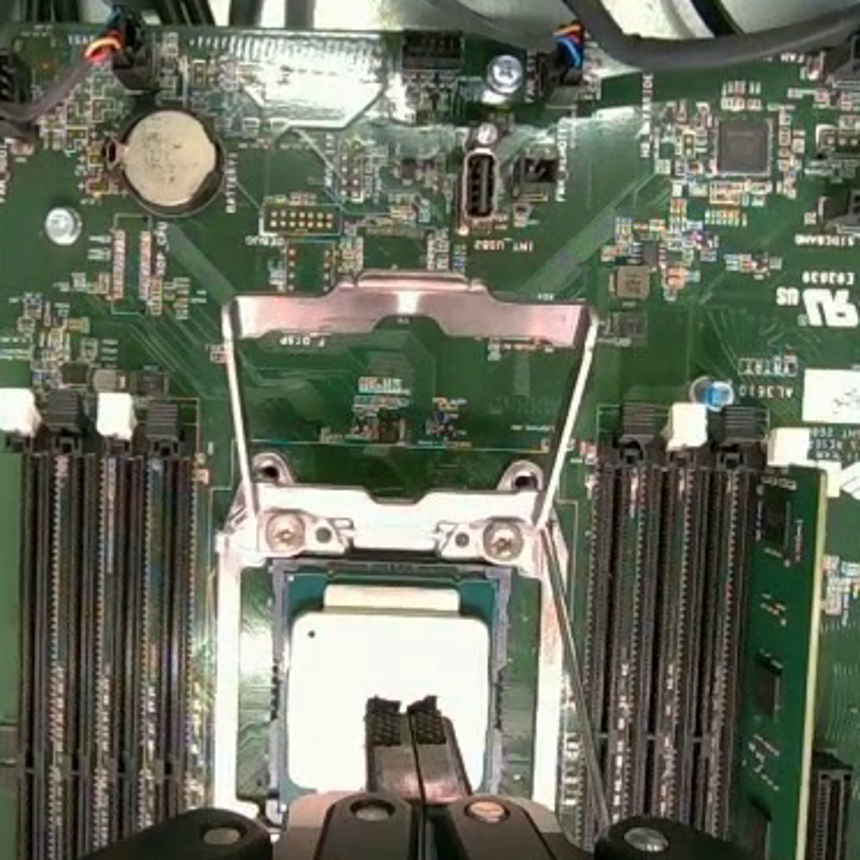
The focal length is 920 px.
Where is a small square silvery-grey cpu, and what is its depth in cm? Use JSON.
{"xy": [352, 660], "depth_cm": 19.5}
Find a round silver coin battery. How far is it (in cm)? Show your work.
Position in the image: (172, 156)
Opposite edges: (169, 109), (169, 213)
Span in the image = 213 − 109 = 104 px
Physical span ≈ 2.2 cm
Distance from the camera = focal length × physical span ÷ span in the image = 920 × 2.2 ÷ 104 = 19.5 cm
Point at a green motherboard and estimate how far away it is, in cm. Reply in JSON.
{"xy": [708, 230], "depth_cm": 19.9}
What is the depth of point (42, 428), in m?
0.19
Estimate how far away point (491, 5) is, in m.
0.21
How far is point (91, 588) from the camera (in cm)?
20.0
